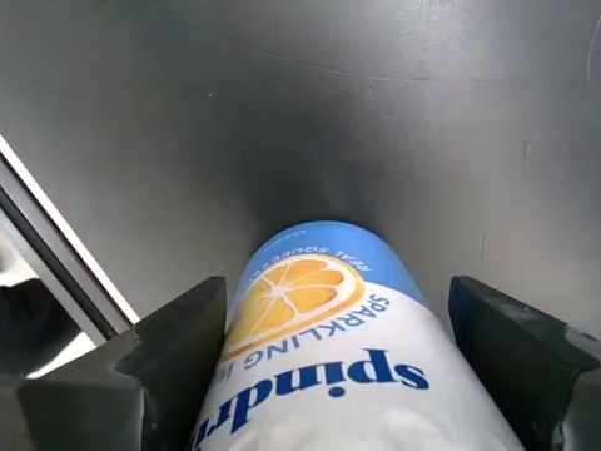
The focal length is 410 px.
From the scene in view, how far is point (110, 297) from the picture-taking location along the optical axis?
0.170m

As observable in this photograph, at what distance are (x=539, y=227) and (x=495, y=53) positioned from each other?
6.6 cm

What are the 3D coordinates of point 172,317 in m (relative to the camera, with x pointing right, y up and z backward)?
(-0.025, -0.018, -0.079)

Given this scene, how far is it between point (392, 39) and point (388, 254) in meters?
0.073

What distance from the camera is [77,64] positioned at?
144mm

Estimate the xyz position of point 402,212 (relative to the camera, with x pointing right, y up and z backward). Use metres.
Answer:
(0.038, 0.005, -0.155)

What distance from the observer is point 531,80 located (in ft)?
0.460

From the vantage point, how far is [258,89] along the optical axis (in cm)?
14.4

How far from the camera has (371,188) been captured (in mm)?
153

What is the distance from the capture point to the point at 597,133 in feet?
0.474

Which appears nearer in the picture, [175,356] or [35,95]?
[175,356]

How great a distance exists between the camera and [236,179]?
0.505 feet

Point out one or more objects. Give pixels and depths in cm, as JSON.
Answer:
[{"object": "white-and-blue can", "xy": [319, 338], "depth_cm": 7.7}]

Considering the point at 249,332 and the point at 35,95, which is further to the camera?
the point at 35,95

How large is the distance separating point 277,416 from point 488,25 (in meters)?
0.138

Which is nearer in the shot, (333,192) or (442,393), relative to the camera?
(442,393)

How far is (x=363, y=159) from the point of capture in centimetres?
15.0

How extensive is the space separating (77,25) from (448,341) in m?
0.155
